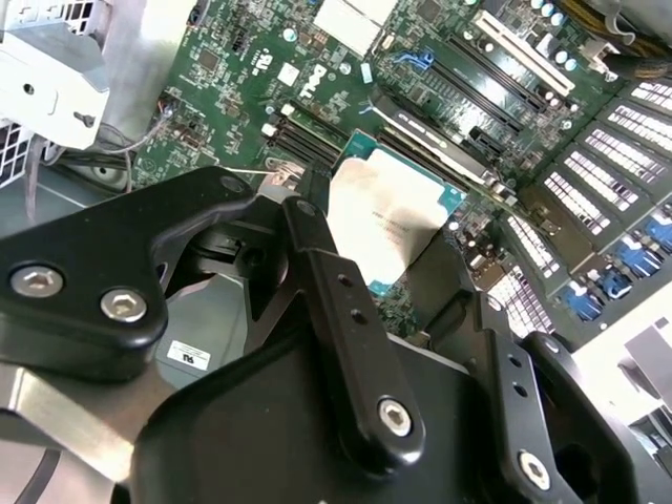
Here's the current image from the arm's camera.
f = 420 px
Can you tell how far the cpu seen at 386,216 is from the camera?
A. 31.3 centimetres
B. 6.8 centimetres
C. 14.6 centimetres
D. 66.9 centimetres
C. 14.6 centimetres

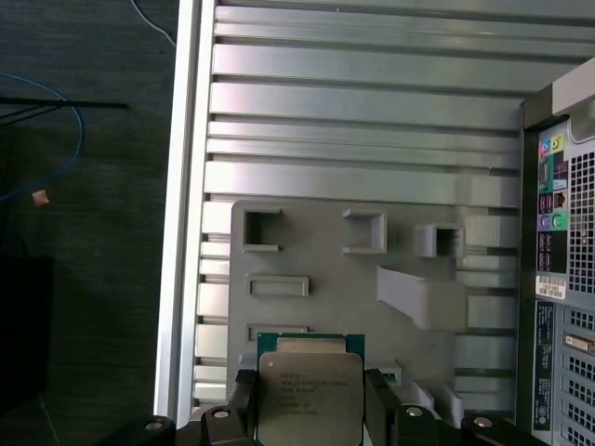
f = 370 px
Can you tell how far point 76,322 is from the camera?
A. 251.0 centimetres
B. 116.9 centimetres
B. 116.9 centimetres

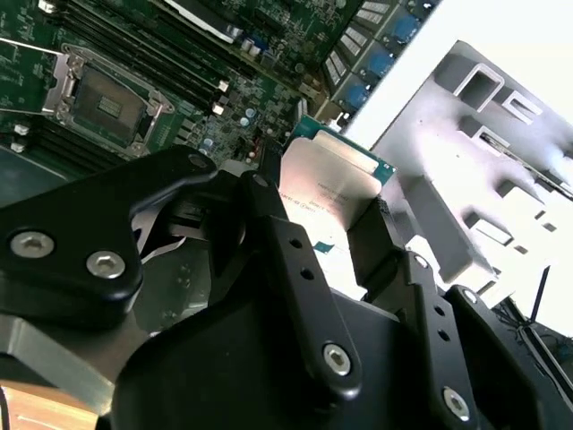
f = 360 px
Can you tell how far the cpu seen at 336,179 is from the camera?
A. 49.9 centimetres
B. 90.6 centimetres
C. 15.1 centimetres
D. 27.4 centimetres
C. 15.1 centimetres

